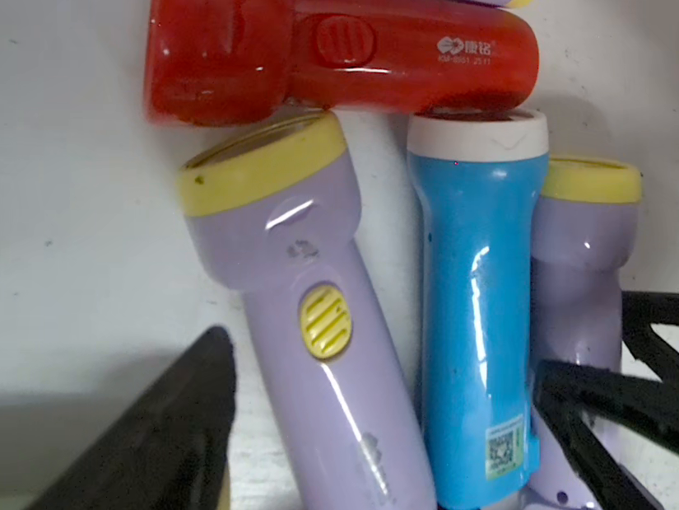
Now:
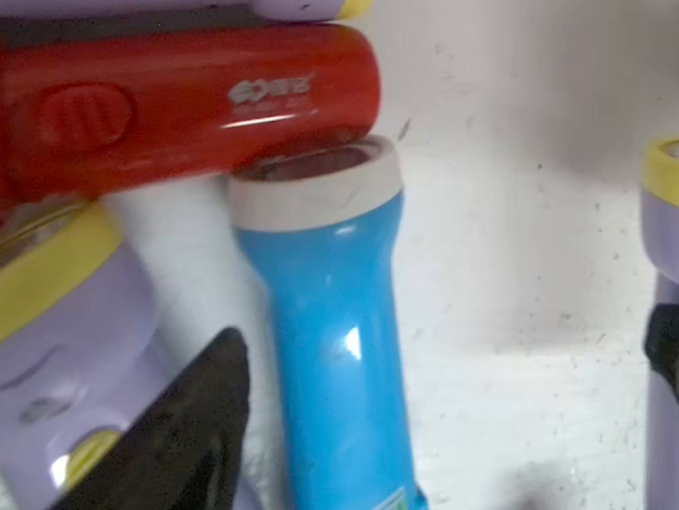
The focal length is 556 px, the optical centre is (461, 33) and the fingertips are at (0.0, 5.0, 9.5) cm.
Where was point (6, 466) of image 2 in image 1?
[255, 292]
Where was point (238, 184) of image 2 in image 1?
[423, 122]
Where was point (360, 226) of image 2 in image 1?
[511, 173]
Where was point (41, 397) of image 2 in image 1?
[302, 239]
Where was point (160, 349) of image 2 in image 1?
[355, 249]
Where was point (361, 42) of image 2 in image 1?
[526, 27]
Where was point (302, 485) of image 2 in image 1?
[440, 392]
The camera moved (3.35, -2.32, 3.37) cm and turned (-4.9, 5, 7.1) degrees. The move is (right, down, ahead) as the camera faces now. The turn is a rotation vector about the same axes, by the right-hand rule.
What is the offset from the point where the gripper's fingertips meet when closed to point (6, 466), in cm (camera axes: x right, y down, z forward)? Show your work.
In image 1: (255, 292)
Lens distortion: small
With the camera's turn undone = (255, 292) rotated by (4.9, -5, -7.1) degrees = (238, 270)
Parallax in x = 238 - 6 = 232 px
Pixels from centre = 238 - 461 = -223 px
Depth = (focal length * move right - pixels from centre * move ahead) / parallax = (556 * 3.35 - (-223) * 3.37) / 232 = (1862.6 - (-751.51)) / 232 = 2614.11 / 232 = 11.3 cm
Right of the camera ~ -9.3 cm
Down from the camera ~ 8.3 cm
Offset = (right, down, depth) - fingertips = (-9.3, 8.3, 11.3) - (0.0, 5.0, 9.5) = (-9.3, 3.3, 1.8) cm
Between the fingers? no
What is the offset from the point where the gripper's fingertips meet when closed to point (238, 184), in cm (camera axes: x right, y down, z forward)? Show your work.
In image 1: (423, 122)
Lens distortion: small
With the camera's turn undone = (423, 122) rotated by (4.9, -5, -7.1) degrees = (383, 81)
Parallax in x = 383 - 238 = 145 px
Pixels from centre = 383 - 461 = -78 px
Depth = (focal length * move right - pixels from centre * move ahead) / parallax = (556 * 3.35 - (-78) * 3.37) / 145 = (1862.6 - (-262.86)) / 145 = 2125.46 / 145 = 14.7 cm
Right of the camera ~ -5.9 cm
Down from the camera ~ 3.7 cm
Offset = (right, down, depth) - fingertips = (-5.9, 3.7, 14.7) - (0.0, 5.0, 9.5) = (-5.9, -1.3, 5.2) cm
Between the fingers? no
